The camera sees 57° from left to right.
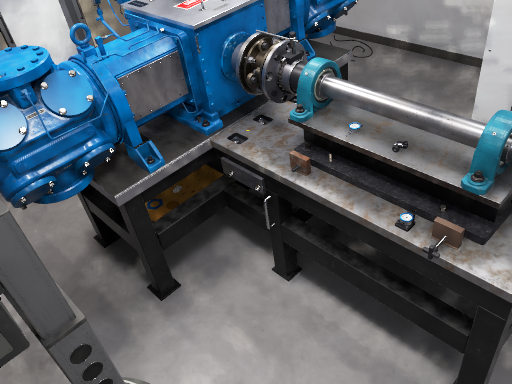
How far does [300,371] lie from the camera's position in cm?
199.1

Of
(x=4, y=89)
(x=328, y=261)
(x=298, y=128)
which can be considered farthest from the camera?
(x=298, y=128)

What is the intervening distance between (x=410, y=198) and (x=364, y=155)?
0.25m

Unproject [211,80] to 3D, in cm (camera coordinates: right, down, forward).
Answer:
(-20.0, -50.1, 211.2)

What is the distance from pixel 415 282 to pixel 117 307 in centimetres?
148.0

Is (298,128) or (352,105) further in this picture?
(298,128)

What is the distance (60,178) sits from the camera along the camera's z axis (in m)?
1.90

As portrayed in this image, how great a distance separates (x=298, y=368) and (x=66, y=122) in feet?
4.48

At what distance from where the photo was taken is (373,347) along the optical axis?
203.2 centimetres

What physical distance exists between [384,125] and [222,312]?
1.17 m

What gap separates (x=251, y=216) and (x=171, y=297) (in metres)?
0.59

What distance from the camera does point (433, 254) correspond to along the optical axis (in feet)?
4.75

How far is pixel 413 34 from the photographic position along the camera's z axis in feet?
13.24

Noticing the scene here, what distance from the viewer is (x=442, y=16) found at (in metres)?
3.77

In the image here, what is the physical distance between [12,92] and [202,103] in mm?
822

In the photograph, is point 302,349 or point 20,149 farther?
point 302,349

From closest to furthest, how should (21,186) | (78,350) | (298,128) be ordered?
(78,350) < (21,186) < (298,128)

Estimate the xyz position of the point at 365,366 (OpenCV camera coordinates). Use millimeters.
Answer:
(459, 732, 1971)

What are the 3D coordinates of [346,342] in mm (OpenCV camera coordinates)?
(398, 662, 2067)

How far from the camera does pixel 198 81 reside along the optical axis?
212.3 centimetres

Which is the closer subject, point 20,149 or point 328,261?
point 20,149

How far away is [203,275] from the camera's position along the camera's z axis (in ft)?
8.09

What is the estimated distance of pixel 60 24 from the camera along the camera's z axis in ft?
12.78
